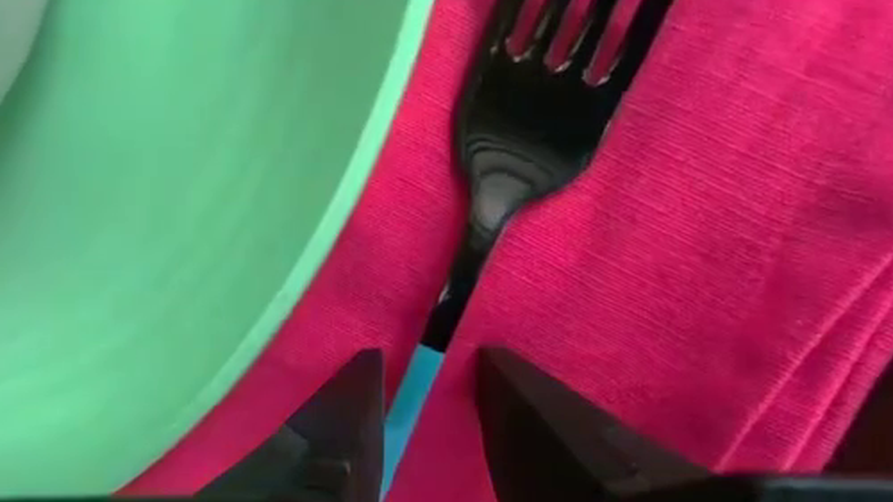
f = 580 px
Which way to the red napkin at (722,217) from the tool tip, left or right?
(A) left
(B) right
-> B
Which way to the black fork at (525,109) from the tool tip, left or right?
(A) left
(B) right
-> B
